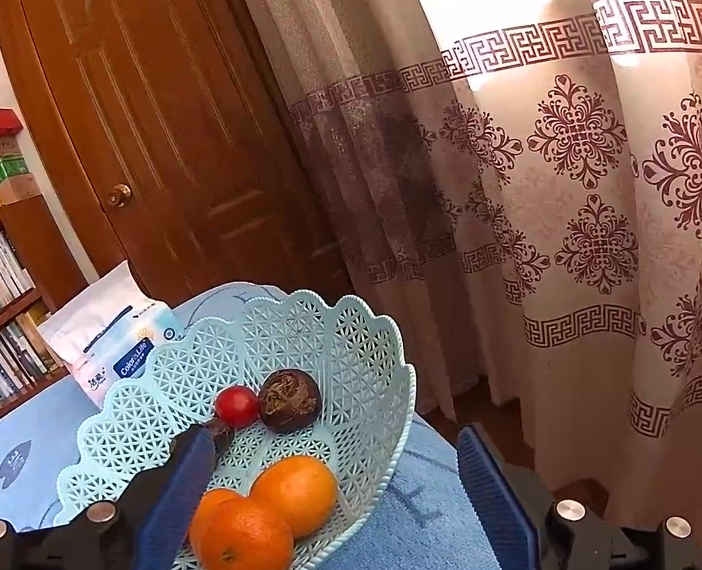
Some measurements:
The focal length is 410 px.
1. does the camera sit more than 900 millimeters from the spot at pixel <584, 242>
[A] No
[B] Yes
[A] No
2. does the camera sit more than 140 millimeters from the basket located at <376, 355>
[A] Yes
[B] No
[A] Yes
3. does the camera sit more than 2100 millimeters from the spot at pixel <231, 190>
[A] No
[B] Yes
[A] No
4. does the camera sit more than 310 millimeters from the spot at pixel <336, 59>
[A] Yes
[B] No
[A] Yes
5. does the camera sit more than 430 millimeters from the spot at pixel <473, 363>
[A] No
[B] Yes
[B] Yes
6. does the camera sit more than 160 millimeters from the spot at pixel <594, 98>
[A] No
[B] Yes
[B] Yes
